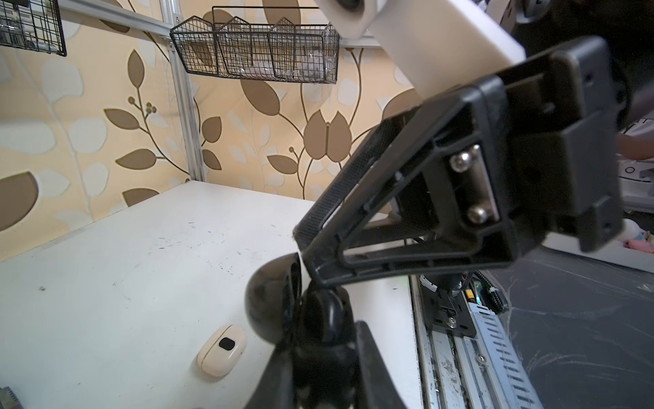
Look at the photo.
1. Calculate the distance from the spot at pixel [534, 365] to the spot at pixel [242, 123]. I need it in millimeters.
816 mm
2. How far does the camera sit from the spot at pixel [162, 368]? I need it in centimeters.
26.5 cm
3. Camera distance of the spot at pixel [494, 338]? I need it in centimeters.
32.3 cm
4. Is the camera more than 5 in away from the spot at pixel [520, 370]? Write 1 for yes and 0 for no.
1
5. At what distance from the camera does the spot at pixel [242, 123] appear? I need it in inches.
28.8 in
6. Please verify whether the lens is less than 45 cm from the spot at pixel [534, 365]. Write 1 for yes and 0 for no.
1
